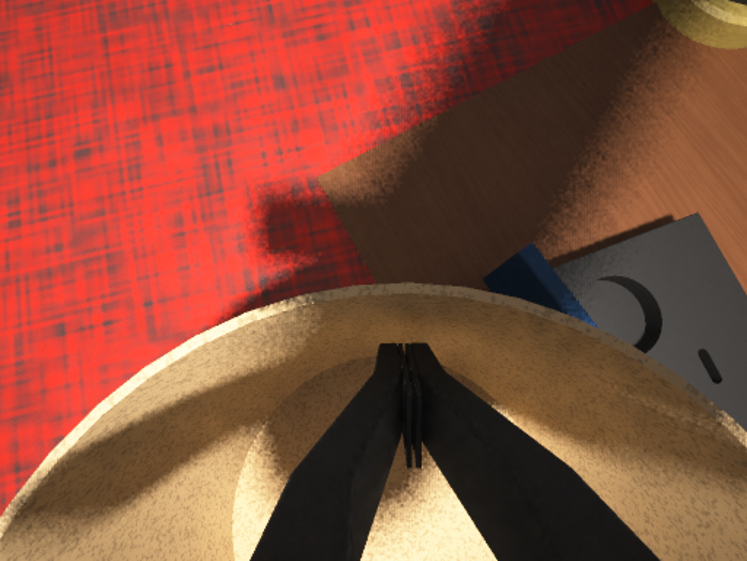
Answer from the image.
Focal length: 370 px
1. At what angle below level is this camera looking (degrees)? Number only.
79
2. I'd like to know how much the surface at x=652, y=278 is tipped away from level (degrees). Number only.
0
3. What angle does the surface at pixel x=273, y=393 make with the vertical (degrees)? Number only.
13
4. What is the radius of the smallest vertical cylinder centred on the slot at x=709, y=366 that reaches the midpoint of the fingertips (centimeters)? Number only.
15.6
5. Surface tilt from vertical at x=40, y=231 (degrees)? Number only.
90
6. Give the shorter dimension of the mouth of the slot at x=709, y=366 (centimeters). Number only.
0.5
